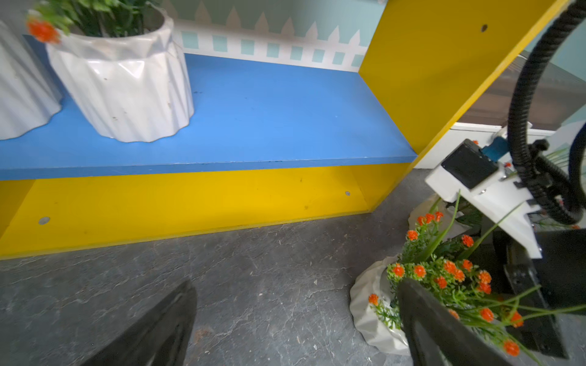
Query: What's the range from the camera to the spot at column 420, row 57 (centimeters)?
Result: I'd say 25.8 centimeters.
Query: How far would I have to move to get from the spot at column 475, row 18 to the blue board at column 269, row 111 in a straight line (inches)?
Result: I get 8.9 inches.
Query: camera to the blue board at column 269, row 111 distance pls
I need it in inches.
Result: Close to 10.1 inches.
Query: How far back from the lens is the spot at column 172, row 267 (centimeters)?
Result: Roughly 25.9 centimeters.
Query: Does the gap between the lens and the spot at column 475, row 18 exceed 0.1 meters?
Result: Yes
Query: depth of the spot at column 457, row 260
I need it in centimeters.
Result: Roughly 18.2 centimeters.
